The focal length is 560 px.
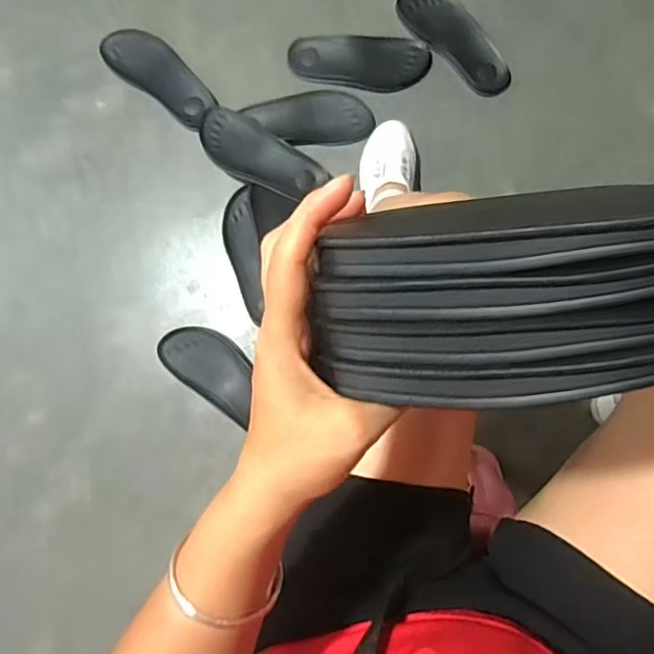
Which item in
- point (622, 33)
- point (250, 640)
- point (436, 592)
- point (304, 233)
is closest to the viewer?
point (304, 233)

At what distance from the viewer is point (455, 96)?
901mm

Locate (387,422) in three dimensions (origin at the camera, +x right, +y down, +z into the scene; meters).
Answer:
(0.028, 0.042, 0.253)

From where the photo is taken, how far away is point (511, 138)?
89.4 centimetres

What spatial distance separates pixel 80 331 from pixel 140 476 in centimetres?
24.6

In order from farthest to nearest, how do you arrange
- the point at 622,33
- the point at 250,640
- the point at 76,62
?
the point at 76,62
the point at 622,33
the point at 250,640

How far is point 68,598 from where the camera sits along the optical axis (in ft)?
2.955

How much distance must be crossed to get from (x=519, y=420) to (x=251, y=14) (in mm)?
822

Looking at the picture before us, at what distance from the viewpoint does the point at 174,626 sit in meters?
0.298

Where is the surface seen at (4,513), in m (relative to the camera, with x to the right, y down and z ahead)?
(-0.462, 0.266, 0.888)

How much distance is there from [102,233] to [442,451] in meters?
0.722

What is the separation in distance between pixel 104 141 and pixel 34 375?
39.4 centimetres

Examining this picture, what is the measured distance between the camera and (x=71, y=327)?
928mm

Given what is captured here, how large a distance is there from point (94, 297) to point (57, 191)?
0.634ft

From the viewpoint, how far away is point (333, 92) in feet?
2.998

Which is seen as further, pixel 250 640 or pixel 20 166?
pixel 20 166

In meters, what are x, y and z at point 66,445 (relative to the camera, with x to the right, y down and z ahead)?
(-0.390, 0.175, 0.912)

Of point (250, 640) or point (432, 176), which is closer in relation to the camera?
point (250, 640)

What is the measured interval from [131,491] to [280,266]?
0.778 metres

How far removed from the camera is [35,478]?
0.901m

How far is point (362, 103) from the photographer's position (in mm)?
911

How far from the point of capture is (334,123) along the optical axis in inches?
36.02

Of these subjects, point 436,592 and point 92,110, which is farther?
point 92,110
